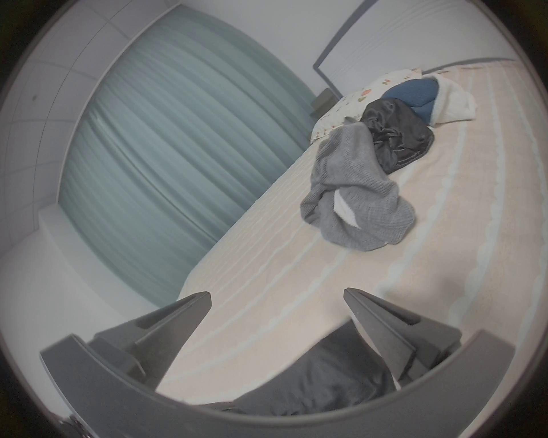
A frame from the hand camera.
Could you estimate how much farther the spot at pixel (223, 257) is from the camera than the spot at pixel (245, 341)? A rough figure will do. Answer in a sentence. That's about 478 millimeters.
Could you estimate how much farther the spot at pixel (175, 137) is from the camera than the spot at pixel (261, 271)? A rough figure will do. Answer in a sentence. That's about 741 millimeters.
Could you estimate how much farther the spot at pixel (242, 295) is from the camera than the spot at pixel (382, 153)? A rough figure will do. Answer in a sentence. That's about 99 millimeters.
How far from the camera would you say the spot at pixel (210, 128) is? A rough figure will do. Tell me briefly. About 1097 millimeters.
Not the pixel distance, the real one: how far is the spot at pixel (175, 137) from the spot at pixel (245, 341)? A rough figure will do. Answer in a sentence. The distance is about 1531 millimeters.
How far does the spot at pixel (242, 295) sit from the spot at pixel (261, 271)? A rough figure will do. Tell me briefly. Around 72 millimeters.
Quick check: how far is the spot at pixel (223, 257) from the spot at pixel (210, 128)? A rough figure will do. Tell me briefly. ~1100 millimeters
